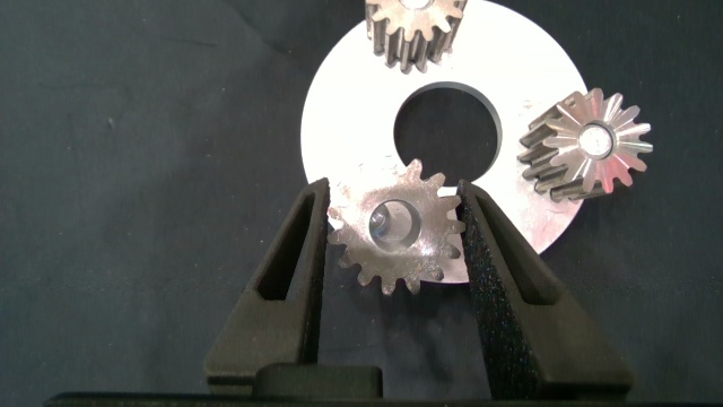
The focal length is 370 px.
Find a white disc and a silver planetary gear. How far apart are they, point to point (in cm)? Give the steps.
White disc: at (508, 63), depth ≈ 18.2 cm
Silver planetary gear: at (388, 208), depth ≈ 11.0 cm
Difference across the image ≈ 9.7 cm
Depth difference = 18.2 − 11.0 = 7.2 cm
Straight-line distance = √(difference across the image² + depth difference²) = √(9.7² + 7.2²) = 12.1 cm
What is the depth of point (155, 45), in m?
0.191
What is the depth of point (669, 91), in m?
0.184
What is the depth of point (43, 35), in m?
0.192
